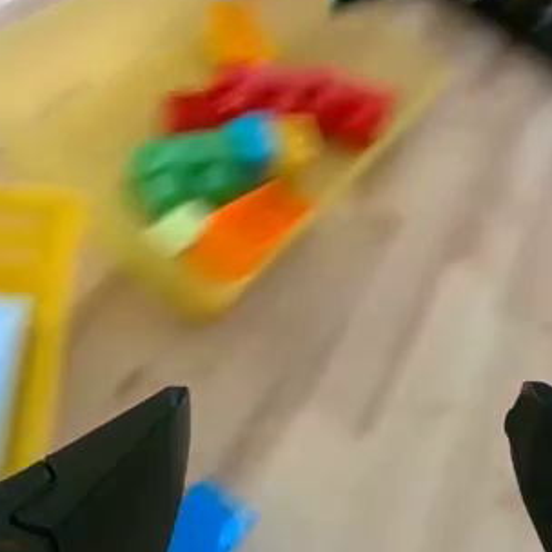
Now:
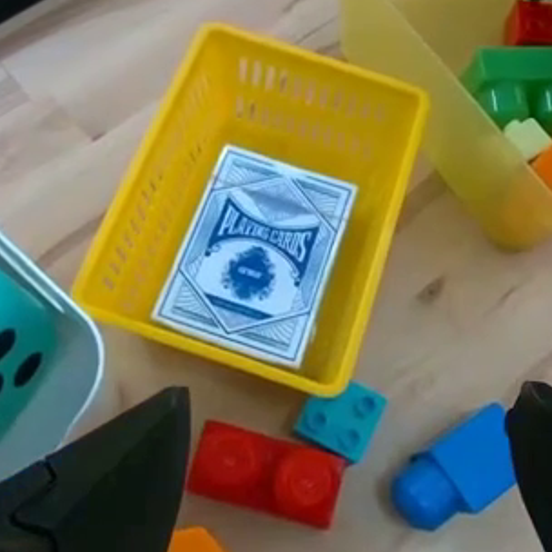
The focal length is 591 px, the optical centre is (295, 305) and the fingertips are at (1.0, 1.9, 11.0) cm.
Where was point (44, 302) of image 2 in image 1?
out of view
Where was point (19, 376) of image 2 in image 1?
out of view
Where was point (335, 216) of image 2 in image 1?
[7, 335]
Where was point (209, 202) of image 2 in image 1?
out of view
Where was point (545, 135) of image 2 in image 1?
[205, 216]
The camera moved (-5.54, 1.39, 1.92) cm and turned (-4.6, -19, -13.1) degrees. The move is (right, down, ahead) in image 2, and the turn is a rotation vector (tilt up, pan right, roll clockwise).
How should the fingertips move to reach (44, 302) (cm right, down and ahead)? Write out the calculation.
In image 1: out of view, so can't triangulate
Depth ≈ 22.8 cm
Right of the camera = (x - centre x) · depth / focal length = (44 - 295) · 22.8 / 591 = -9.7 cm
Down from the camera = (y - centre y) · depth / focal length = (302 - 305) · 22.8 / 591 = -0.1 cm
From the fingertips = (right, down, depth) - fingertips = (-9.7, -0.1, 22.8) - (1.0, 1.9, 11.0) = (-10.7, -2.0, 11.8) cm
If I closed now, would that point be between the fingertips? no
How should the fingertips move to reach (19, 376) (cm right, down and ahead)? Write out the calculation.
In image 1: out of view, so can't triangulate
Depth ≈ 23.9 cm
Right of the camera = (x - centre x) · depth / focal length = (19 - 295) · 23.9 / 591 = -11.2 cm
Down from the camera = (y - centre y) · depth / focal length = (376 - 305) · 23.9 / 591 = 2.9 cm
From the fingertips = (right, down, depth) - fingertips = (-11.2, 2.9, 23.9) - (1.0, 1.9, 11.0) = (-12.2, 1.0, 12.9) cm
If I closed now, would that point be between the fingertips? no
